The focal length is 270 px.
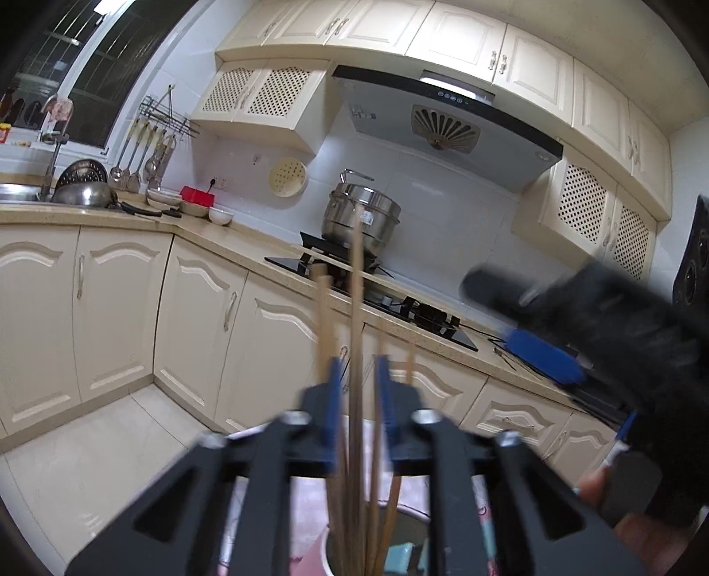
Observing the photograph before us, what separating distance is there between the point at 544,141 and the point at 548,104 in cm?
27.5

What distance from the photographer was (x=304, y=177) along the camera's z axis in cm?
132.6

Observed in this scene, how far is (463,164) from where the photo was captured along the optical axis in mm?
1159

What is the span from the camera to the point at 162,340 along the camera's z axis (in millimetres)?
957

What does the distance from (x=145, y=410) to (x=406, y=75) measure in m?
1.875

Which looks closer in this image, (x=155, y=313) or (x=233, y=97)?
(x=155, y=313)

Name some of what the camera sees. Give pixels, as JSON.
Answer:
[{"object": "chopstick", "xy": [356, 310]}]

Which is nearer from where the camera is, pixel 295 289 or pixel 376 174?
pixel 295 289

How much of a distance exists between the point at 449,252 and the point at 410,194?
1.132ft

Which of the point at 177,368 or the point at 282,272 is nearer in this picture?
the point at 282,272

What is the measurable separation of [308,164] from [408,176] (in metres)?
0.539

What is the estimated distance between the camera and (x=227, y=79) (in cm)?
105.4

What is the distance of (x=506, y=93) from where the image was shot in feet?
2.414

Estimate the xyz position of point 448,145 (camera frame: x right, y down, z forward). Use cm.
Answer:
(40.0, -66.1, 101.4)

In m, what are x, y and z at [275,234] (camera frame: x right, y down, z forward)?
(-0.446, -0.341, 1.417)

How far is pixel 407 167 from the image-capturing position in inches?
49.37

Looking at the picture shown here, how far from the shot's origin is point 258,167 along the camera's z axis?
4.581ft

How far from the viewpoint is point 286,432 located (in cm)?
7.1
